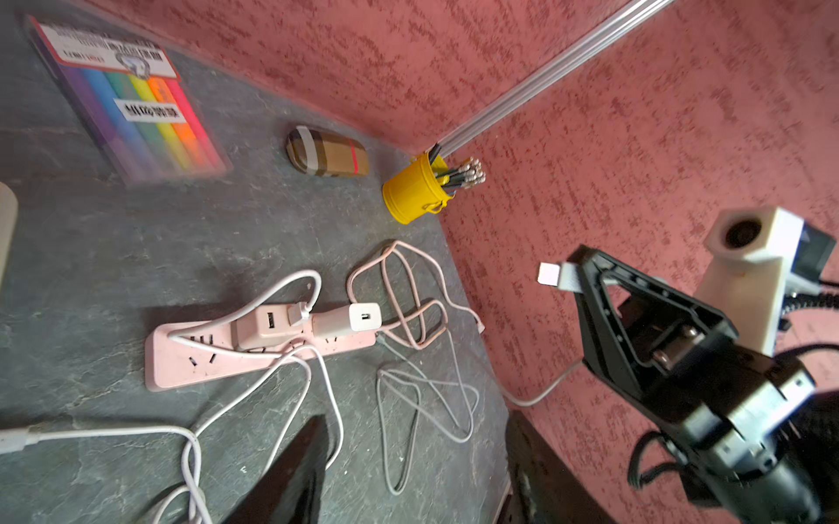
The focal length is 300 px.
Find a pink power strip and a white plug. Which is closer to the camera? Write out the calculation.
Pink power strip: pixel (179, 364), depth ~ 22.0 cm
White plug: pixel (354, 319), depth ~ 29.5 cm
Depths: 22.0 < 29.5
Closer to the camera: pink power strip
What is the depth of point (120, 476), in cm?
19.7
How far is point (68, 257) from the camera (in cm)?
21.2
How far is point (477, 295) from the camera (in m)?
0.81
